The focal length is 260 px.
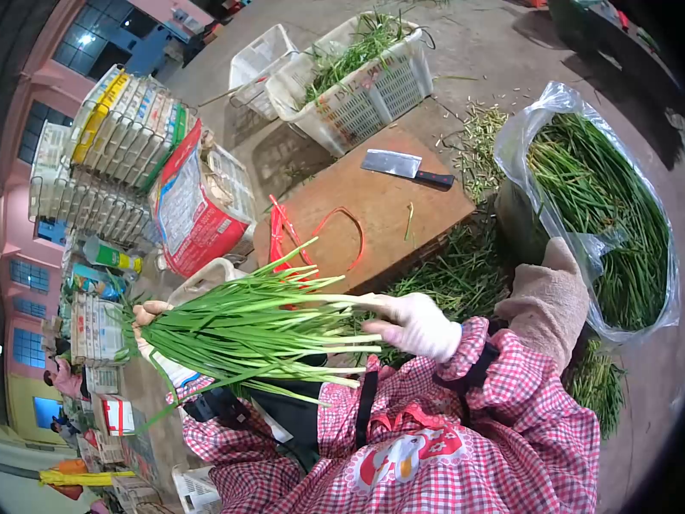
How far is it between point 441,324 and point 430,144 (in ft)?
2.901

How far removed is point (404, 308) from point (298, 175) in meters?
1.090

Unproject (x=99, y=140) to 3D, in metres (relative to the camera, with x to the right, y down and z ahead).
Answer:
(-1.328, -0.654, 0.879)

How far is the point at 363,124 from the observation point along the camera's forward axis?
1.011 meters

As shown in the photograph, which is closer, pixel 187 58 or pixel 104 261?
pixel 104 261

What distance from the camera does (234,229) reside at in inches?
37.62

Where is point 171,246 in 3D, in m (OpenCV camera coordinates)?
(-0.743, -0.045, 0.978)

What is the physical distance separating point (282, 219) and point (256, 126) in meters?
1.204

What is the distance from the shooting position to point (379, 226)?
25.70 inches

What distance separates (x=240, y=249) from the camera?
3.837 ft

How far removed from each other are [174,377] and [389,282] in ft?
2.345

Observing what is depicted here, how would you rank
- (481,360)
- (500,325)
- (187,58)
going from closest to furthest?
(481,360) < (500,325) < (187,58)

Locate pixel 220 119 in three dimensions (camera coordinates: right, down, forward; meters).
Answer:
(-1.027, -1.202, 1.878)

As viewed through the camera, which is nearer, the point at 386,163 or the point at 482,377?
the point at 482,377

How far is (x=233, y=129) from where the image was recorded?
5.675 feet

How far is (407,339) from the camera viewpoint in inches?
12.19

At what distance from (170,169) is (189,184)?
1.285 feet

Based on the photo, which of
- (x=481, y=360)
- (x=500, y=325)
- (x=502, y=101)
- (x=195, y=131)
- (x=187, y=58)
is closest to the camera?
(x=481, y=360)

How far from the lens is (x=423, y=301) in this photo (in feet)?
1.102

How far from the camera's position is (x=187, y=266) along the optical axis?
100.8 centimetres

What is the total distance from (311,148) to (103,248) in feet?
6.679

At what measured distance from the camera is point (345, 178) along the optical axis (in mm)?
732

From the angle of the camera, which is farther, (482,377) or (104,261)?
(104,261)
